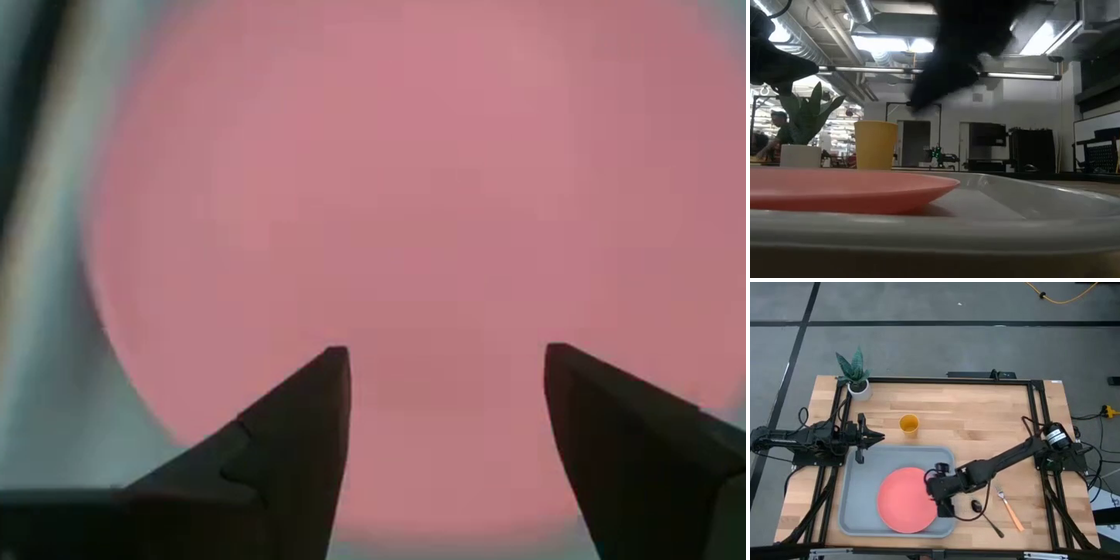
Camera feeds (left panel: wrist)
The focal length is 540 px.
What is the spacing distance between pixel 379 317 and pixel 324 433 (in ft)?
0.377

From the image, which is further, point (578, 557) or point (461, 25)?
point (461, 25)

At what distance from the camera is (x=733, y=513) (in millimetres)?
54

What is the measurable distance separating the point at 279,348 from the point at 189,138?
9.5cm

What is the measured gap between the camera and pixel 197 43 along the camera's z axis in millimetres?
231

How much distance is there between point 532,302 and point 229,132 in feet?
0.448

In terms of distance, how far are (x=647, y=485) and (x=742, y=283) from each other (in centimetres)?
14.8

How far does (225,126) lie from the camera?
0.223 meters

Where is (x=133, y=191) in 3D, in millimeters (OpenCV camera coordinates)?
(-92, -34, 213)

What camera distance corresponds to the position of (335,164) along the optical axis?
0.214 meters

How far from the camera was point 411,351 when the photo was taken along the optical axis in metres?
0.190

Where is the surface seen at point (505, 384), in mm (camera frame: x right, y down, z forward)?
(46, 36, 184)

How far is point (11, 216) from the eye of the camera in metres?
0.231

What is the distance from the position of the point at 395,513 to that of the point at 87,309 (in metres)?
0.133

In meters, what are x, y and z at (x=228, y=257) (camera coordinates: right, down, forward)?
(-0.054, -0.008, 0.208)

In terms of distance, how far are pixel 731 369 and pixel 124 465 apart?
0.212 meters

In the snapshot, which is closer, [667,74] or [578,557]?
[578,557]

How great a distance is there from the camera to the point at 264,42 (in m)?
0.232

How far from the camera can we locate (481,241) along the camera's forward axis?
200mm

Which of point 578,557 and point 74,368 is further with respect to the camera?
point 74,368

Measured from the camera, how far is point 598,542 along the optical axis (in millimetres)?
83
